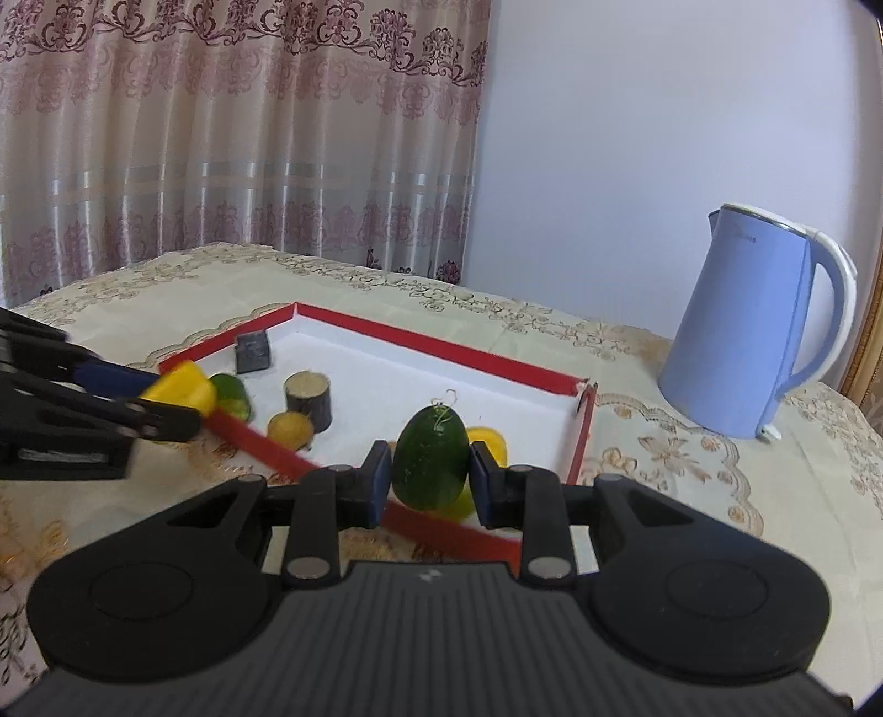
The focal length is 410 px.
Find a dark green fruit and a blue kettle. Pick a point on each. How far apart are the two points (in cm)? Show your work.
Dark green fruit: pixel (432, 466), depth ≈ 12.8 cm
Blue kettle: pixel (759, 326), depth ≈ 30.8 cm
Offset across the image ≈ 33.1 cm
Depth offset = 30.8 − 12.8 = 18.0 cm
Straight-line distance = √(offset across the image² + depth offset²) = √(33.1² + 18.0²) = 37.7 cm
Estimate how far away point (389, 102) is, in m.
1.060
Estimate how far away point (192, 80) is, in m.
0.714
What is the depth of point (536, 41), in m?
0.994
